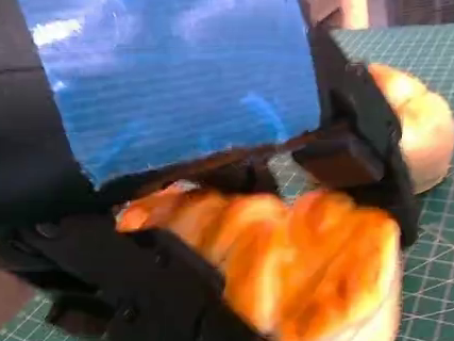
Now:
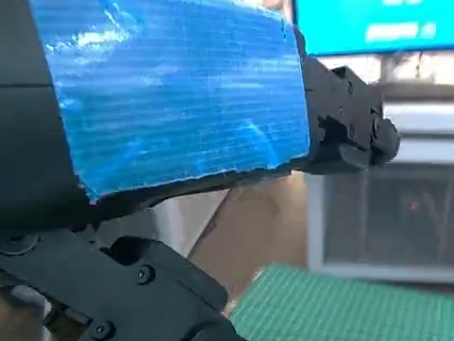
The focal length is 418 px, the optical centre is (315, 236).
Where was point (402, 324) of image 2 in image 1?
out of view
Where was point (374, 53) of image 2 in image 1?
out of view
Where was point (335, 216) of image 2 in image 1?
hidden
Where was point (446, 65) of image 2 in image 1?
out of view
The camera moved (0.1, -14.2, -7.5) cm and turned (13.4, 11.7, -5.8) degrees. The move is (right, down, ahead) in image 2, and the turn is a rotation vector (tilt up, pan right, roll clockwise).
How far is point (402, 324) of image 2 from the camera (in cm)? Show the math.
In image 1: out of view, so can't triangulate
Estimated depth ≈ 43.2 cm
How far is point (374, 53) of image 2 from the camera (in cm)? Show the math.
In image 1: out of view, so can't triangulate
Estimated depth ≈ 119.9 cm
